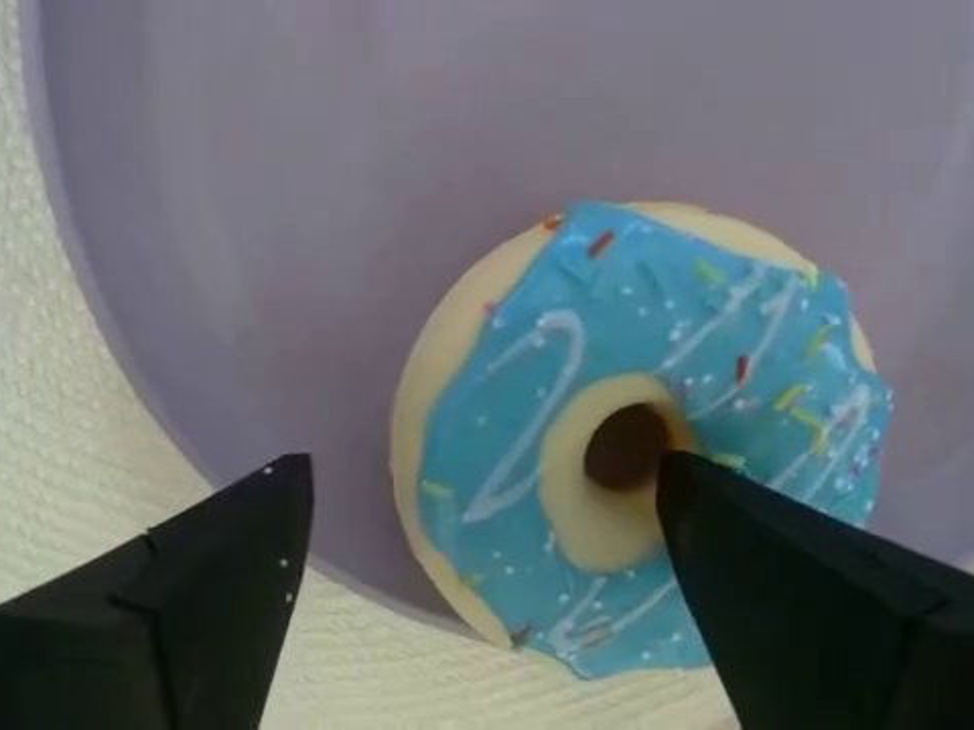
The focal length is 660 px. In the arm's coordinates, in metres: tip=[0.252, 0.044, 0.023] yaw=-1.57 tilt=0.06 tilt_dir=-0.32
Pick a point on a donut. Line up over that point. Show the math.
Donut: at (644, 335)
Spot straight below the gripper: (491, 486)
Offset right in the picture ≈ 0.021 m
Offset up in the picture ≈ 0.028 m
Picture right, in the arm's axes = (cos(yaw), sin(yaw)) = (cos(-1.57), sin(-1.57)) = (0.001, -1.000)
Picture up, in the arm's axes = (-sin(yaw), cos(yaw)) = (1.000, 0.001)
Move = offset right × picture right + offset up × picture up = 0.021 × (0.001, -1.000) + 0.028 × (1.000, 0.001) = (0.028, -0.021) m
New position = tip + move = (0.252, 0.044) + (0.028, -0.021) = (0.280, 0.023) m
Distance to move = √(0.028² + (-0.021)²) = 0.035 m
Already lined up (within 0.02 m)? 0.035 ≥ 0.02, so no
